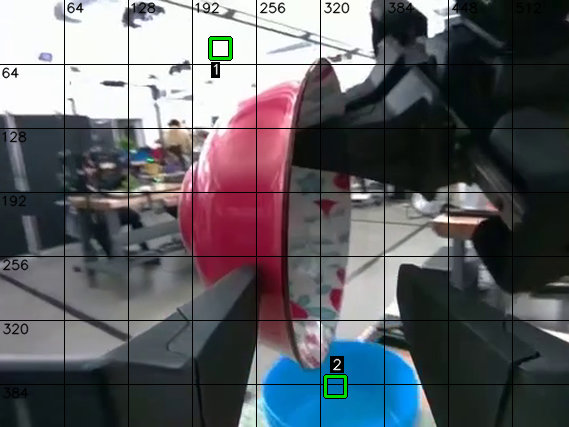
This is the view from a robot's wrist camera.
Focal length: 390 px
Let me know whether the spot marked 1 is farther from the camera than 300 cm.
yes
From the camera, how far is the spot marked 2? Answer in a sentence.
From the look of it, the spot marked 2 is 33.7 cm from the camera.
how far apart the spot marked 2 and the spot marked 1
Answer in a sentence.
Going straight from the spot marked 2 to the spot marked 1 covers 540.6 cm.
